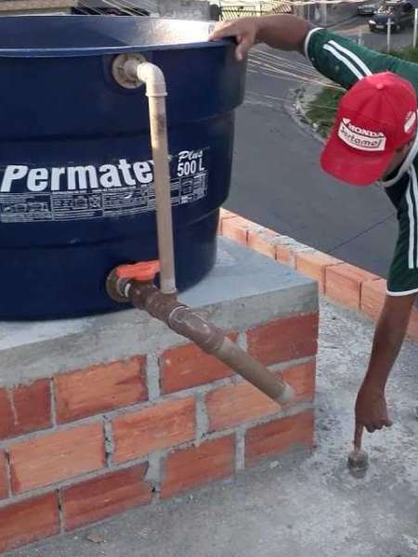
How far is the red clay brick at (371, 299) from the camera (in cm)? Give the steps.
Endpoints: (376, 277), (375, 321)
True size: about 16.3 cm
Size in pixels = sqrt((376 - 375)^2 + (321 - 277)^2) = 44 px
Focal length: about 880 px
Depth = focal length * true size / size in pixels = 880 * 16.3 / 44 = 326.0 cm
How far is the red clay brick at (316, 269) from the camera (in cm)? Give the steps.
Endpoints: (295, 257), (342, 262)
True size: about 19.3 cm
Size in pixels = sqrt((342 - 295)^2 + (262 - 257)^2) = 47 px
Depth = focal length * true size / size in pixels = 880 * 19.3 / 47 = 361.4 cm
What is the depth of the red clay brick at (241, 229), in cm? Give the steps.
Endpoints: (220, 220), (252, 234)
True size: about 16.0 cm
Size in pixels = sqrt((252 - 220)^2 + (234 - 220)^2) = 35 px
Depth = focal length * true size / size in pixels = 880 * 16.0 / 35 = 402.3 cm
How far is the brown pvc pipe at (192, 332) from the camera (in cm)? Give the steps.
Endpoints: (109, 274), (294, 392)
True size: about 42.4 cm
Size in pixels = sqrt((294 - 109)^2 + (392 - 274)^2) = 219 px
Depth = focal length * true size / size in pixels = 880 * 42.4 / 219 = 170.4 cm
